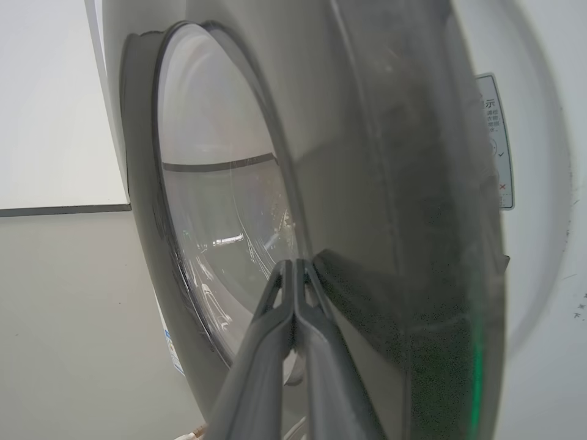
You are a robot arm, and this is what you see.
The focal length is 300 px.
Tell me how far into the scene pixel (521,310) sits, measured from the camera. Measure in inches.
8.1 inches

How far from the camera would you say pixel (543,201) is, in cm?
18.6 centimeters

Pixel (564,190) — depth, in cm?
17.7 centimeters

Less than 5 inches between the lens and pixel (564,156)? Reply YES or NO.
NO

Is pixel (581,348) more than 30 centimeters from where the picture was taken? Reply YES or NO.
NO

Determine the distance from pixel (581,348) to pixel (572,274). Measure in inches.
1.9 inches

